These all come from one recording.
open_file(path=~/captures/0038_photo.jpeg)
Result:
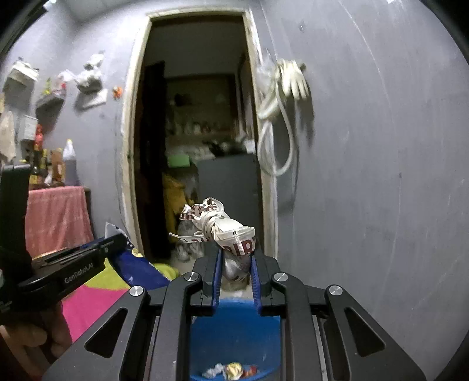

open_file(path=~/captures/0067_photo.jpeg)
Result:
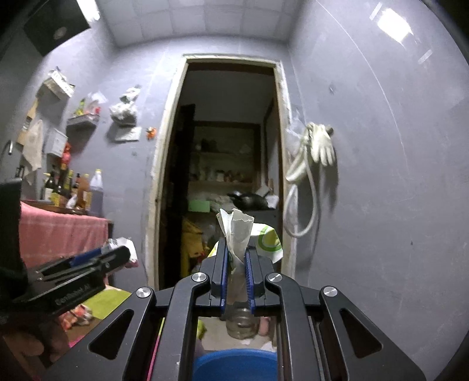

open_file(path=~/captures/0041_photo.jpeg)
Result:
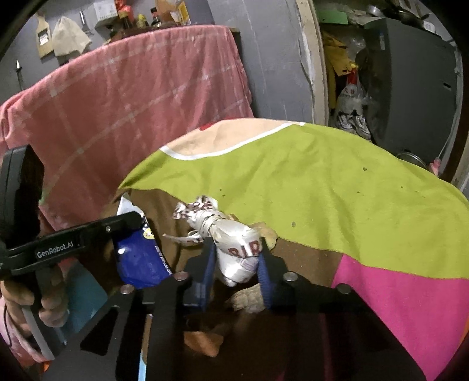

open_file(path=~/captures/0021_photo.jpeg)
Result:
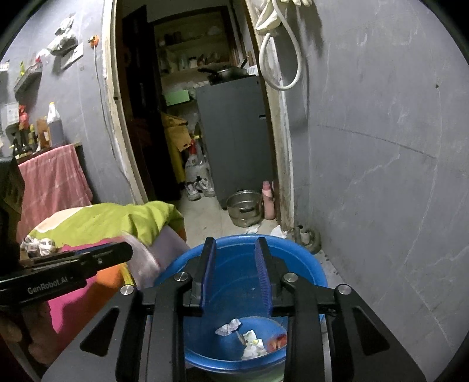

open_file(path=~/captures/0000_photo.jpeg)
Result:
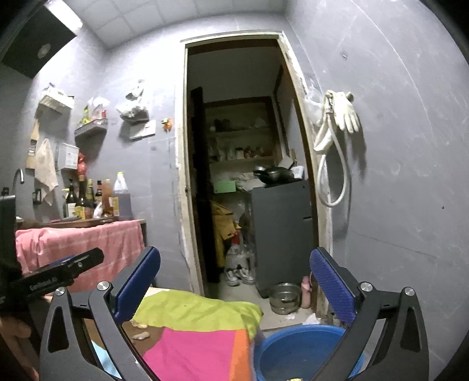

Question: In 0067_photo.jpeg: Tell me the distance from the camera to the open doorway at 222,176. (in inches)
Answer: 87.8

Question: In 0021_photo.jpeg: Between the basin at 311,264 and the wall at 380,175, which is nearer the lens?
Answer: basin

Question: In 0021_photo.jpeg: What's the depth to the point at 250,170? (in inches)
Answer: 46.1

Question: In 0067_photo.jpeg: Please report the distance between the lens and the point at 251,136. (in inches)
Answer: 92.0

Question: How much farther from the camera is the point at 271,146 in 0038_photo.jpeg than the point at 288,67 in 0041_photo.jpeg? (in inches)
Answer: 15.9

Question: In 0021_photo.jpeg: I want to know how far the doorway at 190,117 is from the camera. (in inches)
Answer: 66.6

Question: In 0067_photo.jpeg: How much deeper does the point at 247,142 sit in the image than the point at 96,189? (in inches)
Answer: 64.1

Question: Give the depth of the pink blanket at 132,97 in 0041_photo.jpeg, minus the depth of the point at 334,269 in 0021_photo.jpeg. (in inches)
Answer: -17.1

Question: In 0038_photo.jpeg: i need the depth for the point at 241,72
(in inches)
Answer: 69.8

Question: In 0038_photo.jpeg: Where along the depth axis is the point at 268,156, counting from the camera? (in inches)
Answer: 33.9

